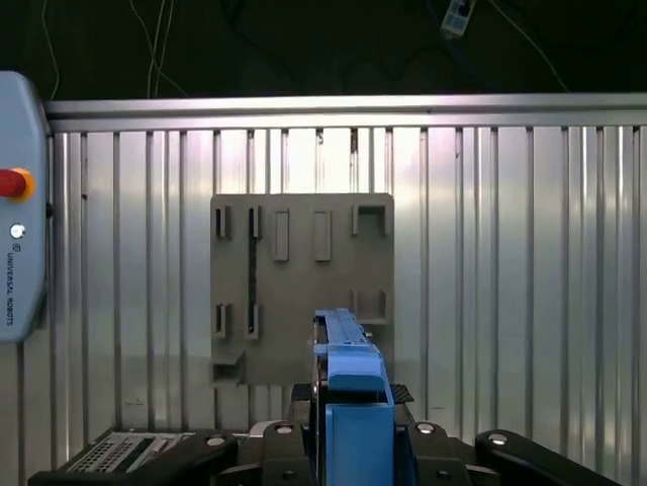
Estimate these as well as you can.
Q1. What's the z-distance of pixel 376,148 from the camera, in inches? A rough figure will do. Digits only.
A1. 18

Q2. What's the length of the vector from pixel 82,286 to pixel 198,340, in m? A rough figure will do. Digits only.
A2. 0.15

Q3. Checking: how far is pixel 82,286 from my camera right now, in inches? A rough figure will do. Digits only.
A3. 19

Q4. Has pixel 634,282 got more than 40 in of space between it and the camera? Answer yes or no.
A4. no

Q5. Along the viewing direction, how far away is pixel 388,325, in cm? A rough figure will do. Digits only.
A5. 46

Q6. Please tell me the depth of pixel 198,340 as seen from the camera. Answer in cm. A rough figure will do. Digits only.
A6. 47

